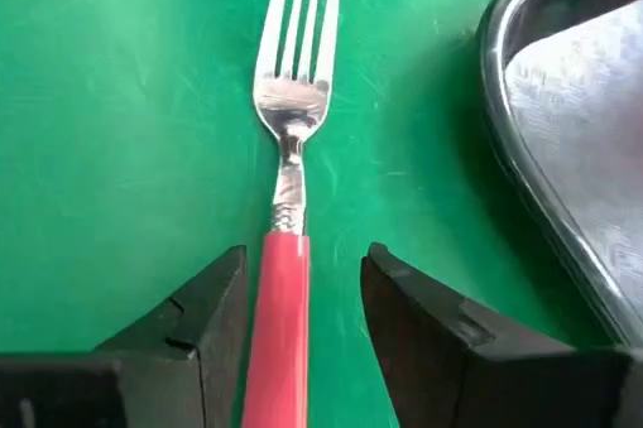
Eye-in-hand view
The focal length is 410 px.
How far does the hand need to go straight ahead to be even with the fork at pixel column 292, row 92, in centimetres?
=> roughly 4.8 centimetres
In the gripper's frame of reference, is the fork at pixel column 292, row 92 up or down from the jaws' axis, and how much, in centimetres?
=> up: 4.0 centimetres
